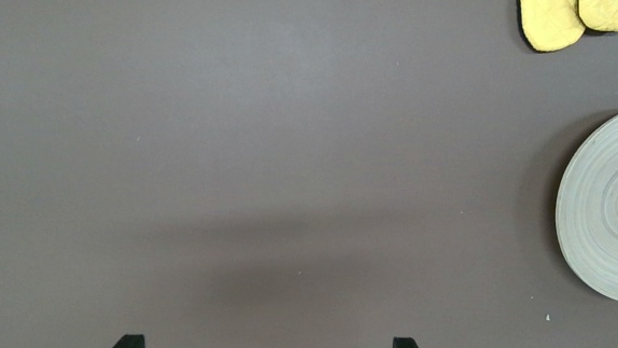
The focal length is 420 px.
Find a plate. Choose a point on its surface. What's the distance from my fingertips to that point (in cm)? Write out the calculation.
Where the fingertips would meet: pixel (271, 345), depth ~ 16.4 cm
Plate: pixel (597, 214), depth ~ 60.0 cm
Ahead = object depth - fingertip depth = 60.0 - 16.4 = 43.6 cm
Right of the fingertips ~ 44.5 cm
Down from the fingertips ~ -2.3 cm
Distance = sqrt(ahead**2 + right**2 + down**2) = sqrt(43.6**2 + 44.5**2 + (-2.3)**2) = 62.3 cm
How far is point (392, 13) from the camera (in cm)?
56.3
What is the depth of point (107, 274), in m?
0.601
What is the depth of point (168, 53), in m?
0.558
